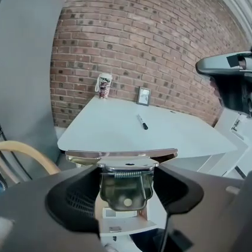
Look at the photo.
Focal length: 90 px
Input: Please determine how far apart the spot at pixel (171, 133) and the marker at (141, 121) are. No need to be exact.
Output: They're about 6 in apart.
Input: Along the viewing direction, how far away is the marker at (141, 121)? No need to be exact.
Output: I'd estimate 18 in.
Input: What's the camera depth reading for the spot at pixel (171, 133)? No need to be exact.
Output: Looks like 17 in.
Input: Relative to the camera, is the spot at pixel (64, 98) nearer than the spot at pixel (114, 168)? (Y/N)
Output: N
Input: How far is the spot at pixel (192, 135) from where the picture was taken? No need to be exact.
Output: Close to 18 in.
Input: Guess how far the spot at pixel (182, 96) is from the lens. No need to be exact.
Output: Depth: 33 in.
Input: depth from camera for the spot at pixel (177, 82)
No need to be exact.
Output: The spot at pixel (177, 82) sits about 29 in away.
